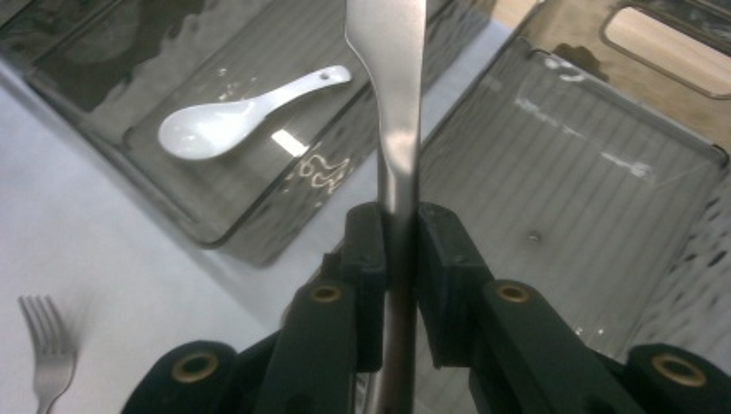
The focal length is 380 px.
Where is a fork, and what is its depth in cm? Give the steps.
Position in the image: (54, 356)
Endpoints: (34, 354), (74, 348)
Span in the image = √((74 − 34)² + (354 − 348)²) = 40 px
Actual span ≈ 2.4 cm
Depth = focal length × actual span ÷ span in the image = 380 × 2.4 ÷ 40 = 22.8 cm
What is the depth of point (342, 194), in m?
0.250
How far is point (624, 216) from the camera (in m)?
0.236
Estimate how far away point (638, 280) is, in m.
0.225
